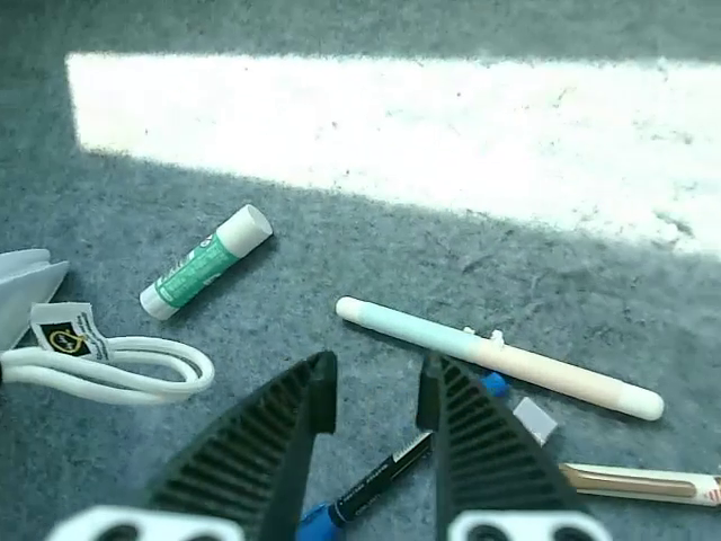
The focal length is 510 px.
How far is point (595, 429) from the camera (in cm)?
20.4
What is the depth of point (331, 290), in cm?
25.6
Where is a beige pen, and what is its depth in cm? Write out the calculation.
Position in the image: (642, 482)
Opposite edges: (639, 498), (642, 469)
Span in pixels = √((642 − 639)² + (498 − 469)²) = 29 px
Real span ≈ 1.0 cm
Distance = focal length × real span / span in pixels = 510 × 1.0 / 29 = 17.6 cm
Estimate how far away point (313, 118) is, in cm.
27.5
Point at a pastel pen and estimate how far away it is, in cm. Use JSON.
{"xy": [496, 358], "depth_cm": 21.3}
